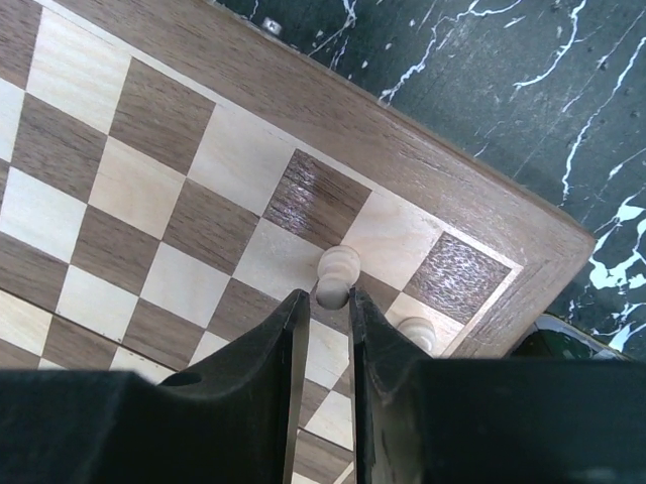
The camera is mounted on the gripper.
farther target (pixel (121, 265), pixel (507, 61)) ... pixel (121, 265)
sensor-to-pixel (336, 393) distance (cm) ... 19.6
direct distance pixel (619, 175)–pixel (331, 51) (cm) ... 12.2
viewer distance to pixel (331, 51) (cm) ... 16.2
camera-to-pixel (508, 259) distance (cm) ... 16.0
camera depth of pixel (332, 380) (cm) ... 19.3
pixel (619, 175) depth (cm) ... 16.5
pixel (508, 259) ↔ pixel (121, 265) distance (cm) ... 15.3
